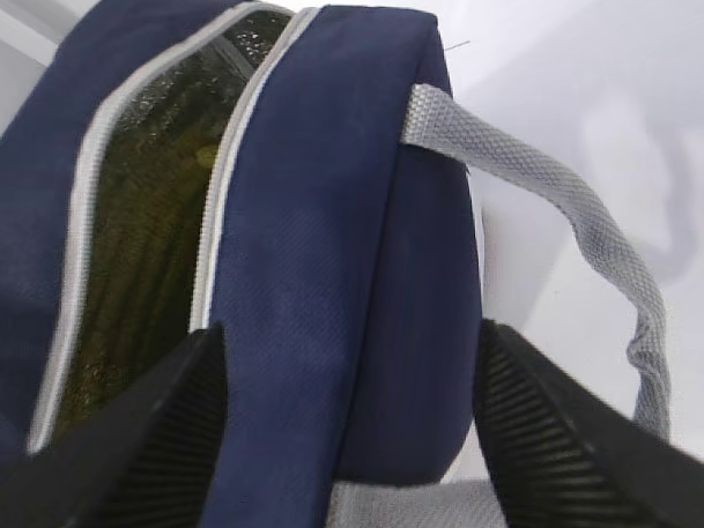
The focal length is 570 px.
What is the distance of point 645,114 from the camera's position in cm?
33.3

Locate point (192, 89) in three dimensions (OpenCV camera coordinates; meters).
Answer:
(-0.072, -0.079, 0.255)

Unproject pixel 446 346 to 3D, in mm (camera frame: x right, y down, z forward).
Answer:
(29, 25, 175)

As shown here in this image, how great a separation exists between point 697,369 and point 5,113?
3.691 ft

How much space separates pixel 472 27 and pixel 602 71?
10.8cm

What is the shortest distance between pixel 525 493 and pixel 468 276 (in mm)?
101

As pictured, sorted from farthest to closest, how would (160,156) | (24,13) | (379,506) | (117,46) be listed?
1. (24,13)
2. (160,156)
3. (117,46)
4. (379,506)

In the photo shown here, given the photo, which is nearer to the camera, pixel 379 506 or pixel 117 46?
pixel 379 506

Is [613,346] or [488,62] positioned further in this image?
[488,62]

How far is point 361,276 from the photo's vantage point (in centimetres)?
14.5

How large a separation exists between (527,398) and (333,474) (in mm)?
61

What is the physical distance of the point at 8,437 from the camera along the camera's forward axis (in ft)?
0.589

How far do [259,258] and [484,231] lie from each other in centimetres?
23.9

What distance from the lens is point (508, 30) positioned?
1.320 feet

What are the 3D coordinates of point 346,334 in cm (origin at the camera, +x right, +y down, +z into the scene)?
(-0.1, 1.7, 14.1)

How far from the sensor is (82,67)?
192 millimetres

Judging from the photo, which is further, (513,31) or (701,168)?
(513,31)

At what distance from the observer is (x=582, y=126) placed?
35.2 centimetres

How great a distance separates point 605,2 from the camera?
1.210ft

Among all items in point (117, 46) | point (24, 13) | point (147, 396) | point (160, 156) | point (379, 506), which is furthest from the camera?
point (24, 13)

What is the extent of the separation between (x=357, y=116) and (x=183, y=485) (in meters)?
0.105

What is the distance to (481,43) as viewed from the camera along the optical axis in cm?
41.0

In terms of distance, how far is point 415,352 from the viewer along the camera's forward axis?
0.525ft
